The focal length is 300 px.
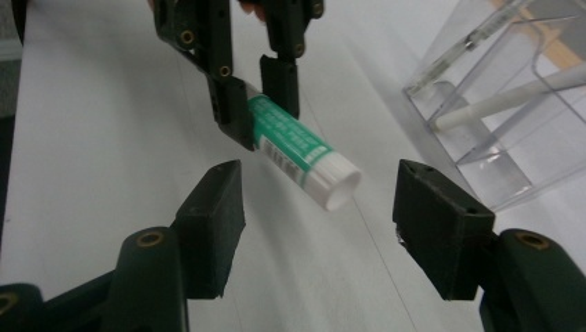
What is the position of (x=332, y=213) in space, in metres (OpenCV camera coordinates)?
(0.026, 0.032, 0.198)

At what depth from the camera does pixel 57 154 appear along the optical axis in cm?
18.7

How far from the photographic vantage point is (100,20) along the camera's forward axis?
25.2 centimetres

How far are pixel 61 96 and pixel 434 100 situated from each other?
0.277 m

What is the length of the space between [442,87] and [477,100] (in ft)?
0.104

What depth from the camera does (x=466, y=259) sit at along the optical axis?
65 millimetres

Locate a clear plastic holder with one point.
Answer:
[513, 104]

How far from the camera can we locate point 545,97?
0.536 ft

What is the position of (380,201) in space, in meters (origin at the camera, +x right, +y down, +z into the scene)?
(0.061, 0.025, 0.208)

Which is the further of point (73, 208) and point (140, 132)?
point (140, 132)

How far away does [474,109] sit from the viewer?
206 mm

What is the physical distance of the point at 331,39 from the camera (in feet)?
0.953

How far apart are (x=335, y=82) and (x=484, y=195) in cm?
14.7

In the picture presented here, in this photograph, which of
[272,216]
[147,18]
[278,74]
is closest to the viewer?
[278,74]

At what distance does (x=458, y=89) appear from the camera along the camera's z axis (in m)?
0.215

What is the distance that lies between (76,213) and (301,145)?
0.449 ft

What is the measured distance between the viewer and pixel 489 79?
191 millimetres

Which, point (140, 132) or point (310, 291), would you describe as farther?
point (140, 132)
